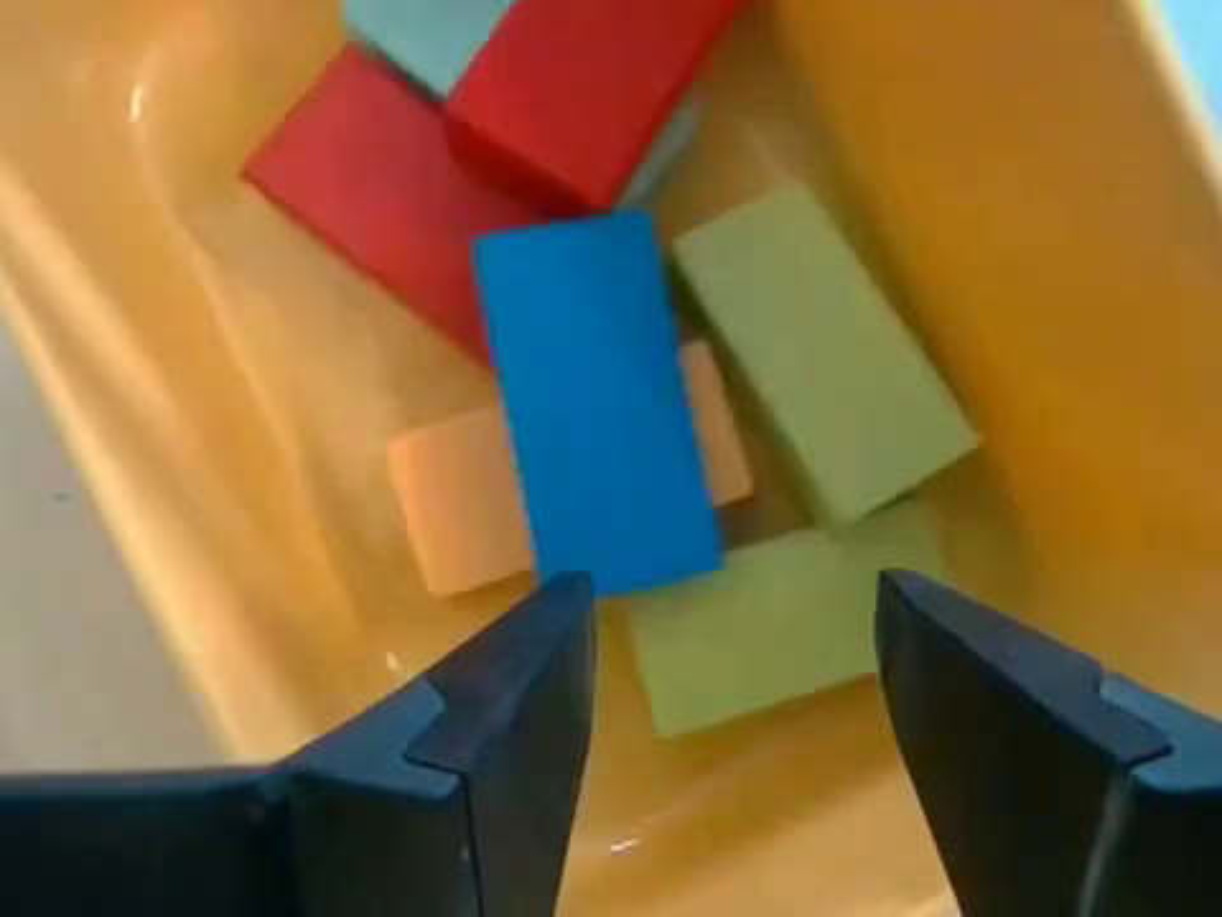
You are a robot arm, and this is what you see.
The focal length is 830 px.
Q1. Report the longest visible dimension of the blue block at pixel 568,276. Tell me briefly.
A1. I'd guess 64 mm.

Q2. Tell me how wide the blue block at pixel 568,276 is. Tell me briefly.
A2. It measures about 30 mm.

Q3. what is distance between the yellow-orange block at pixel 451,459 and the blue block at pixel 568,276
Tell me briefly.
A3. Approximately 38 mm.

